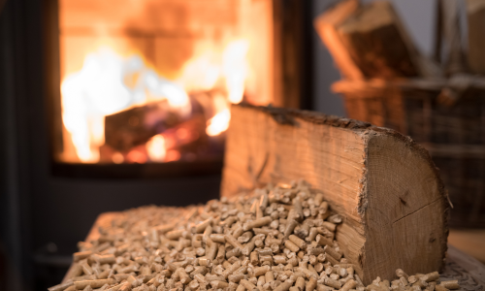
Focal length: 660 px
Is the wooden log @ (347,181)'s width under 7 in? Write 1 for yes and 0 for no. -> 1
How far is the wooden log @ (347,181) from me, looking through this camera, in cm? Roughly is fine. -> Along the camera's viewing axis, the wooden log @ (347,181) is 45 cm out.
